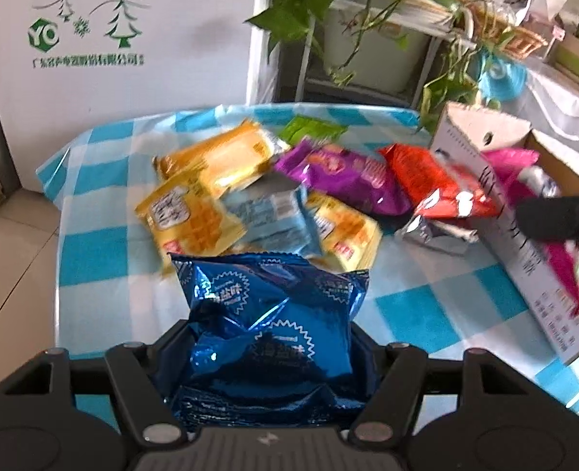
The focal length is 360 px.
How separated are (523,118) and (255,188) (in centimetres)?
53.6

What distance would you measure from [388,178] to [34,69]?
58.0 centimetres

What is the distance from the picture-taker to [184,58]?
43.4cm

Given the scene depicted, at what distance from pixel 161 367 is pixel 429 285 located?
0.237 metres

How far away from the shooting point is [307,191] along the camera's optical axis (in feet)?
0.999

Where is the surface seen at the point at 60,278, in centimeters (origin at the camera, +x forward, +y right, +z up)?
(23.0, -17.1, -3.2)

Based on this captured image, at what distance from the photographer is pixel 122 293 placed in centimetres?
23.0

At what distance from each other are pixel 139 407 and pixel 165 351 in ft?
0.124

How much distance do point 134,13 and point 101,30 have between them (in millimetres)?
61

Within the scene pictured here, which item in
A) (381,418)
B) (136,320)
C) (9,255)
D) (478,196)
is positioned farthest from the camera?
(9,255)

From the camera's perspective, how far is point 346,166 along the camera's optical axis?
31.2 centimetres

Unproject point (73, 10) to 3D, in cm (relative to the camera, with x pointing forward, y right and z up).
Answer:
(37.7, -30.6, 33.1)

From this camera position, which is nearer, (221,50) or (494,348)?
(494,348)

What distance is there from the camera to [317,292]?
0.441 feet

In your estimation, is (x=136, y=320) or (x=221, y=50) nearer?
(x=136, y=320)

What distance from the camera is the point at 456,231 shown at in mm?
295

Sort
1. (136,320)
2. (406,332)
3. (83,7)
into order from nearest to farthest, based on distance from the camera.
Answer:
1. (136,320)
2. (406,332)
3. (83,7)

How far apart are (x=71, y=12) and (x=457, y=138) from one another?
543 millimetres

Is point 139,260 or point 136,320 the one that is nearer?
point 136,320

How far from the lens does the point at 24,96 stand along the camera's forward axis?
19.10 inches

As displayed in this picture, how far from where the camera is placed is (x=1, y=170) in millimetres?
615

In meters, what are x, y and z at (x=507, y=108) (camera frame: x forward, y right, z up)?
(0.529, 0.393, 0.227)

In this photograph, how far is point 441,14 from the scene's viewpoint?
1.415ft
